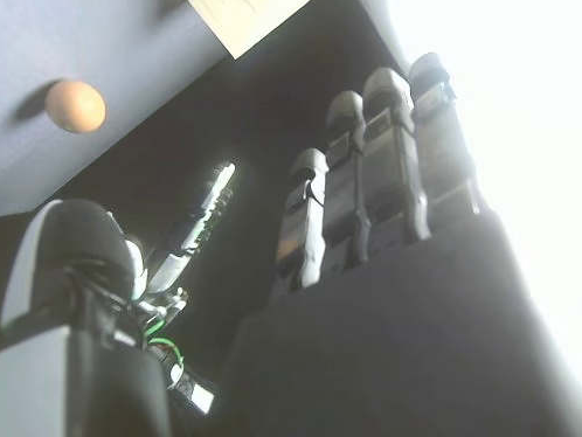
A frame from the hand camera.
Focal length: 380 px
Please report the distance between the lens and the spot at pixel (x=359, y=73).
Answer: The depth is 803mm.
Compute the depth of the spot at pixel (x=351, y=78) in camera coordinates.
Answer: The depth is 813mm.
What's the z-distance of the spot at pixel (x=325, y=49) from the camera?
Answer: That's 810mm.
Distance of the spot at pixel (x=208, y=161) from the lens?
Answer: 936mm.
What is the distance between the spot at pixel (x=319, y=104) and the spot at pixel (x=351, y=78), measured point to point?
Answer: I get 87mm.
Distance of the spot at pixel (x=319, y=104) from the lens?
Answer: 848mm.
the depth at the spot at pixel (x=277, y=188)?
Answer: 907mm or so.
